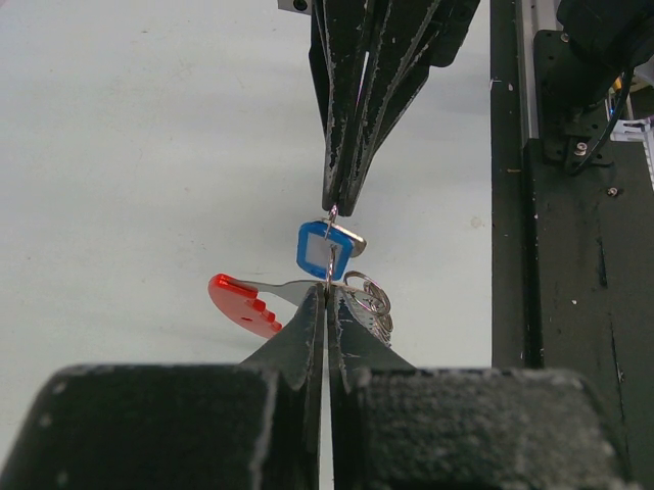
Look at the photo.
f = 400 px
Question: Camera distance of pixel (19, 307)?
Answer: Around 39.6 cm.

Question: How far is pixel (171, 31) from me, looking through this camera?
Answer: Its depth is about 54.5 cm.

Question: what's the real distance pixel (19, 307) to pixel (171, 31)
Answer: Roughly 40.0 cm.

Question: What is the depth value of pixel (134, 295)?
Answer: 39.3 cm, roughly.

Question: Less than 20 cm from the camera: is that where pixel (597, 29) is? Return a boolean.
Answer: False

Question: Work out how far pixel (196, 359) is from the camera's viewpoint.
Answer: About 36.3 cm from the camera.

